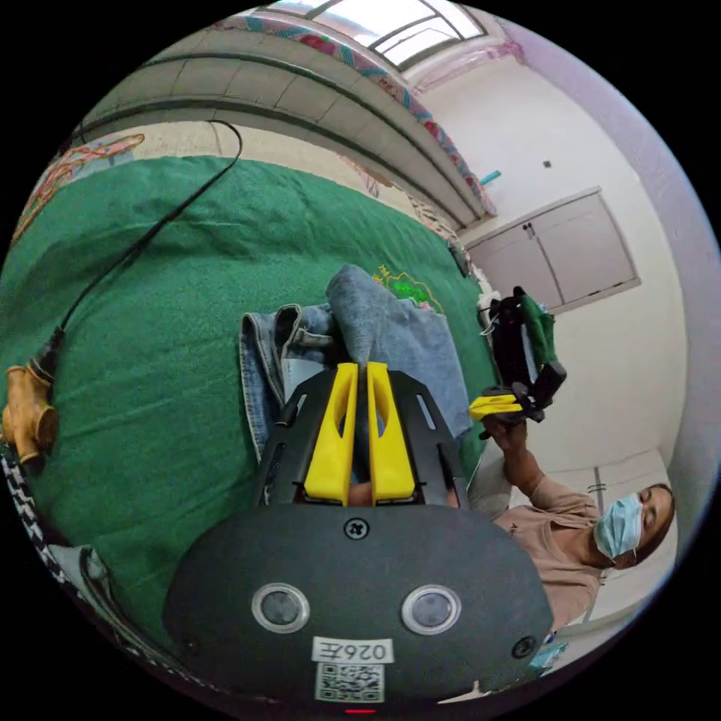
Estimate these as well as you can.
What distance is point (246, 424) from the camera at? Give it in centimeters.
18.1 cm.

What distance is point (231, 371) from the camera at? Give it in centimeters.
18.3 cm.

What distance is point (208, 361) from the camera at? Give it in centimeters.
16.9 cm.

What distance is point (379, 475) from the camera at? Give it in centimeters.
6.6 cm.

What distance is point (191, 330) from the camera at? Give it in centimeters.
16.3 cm.

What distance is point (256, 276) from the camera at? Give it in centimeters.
22.5 cm.

